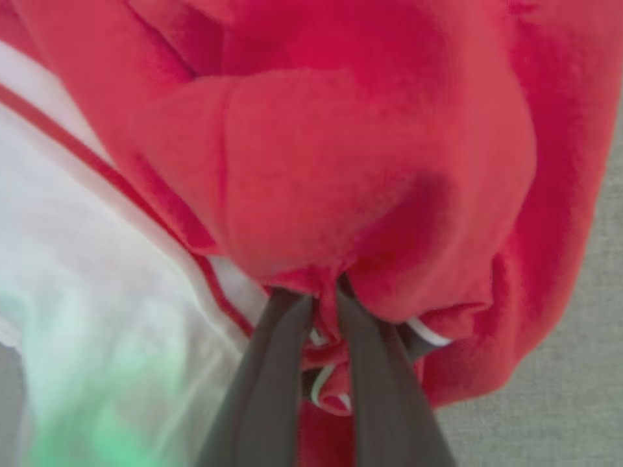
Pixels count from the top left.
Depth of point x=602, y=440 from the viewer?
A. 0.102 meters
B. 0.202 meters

A

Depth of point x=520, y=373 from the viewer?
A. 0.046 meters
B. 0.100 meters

B

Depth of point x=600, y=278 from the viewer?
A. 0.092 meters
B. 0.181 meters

A

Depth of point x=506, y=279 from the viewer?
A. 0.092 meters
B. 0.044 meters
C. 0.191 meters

A

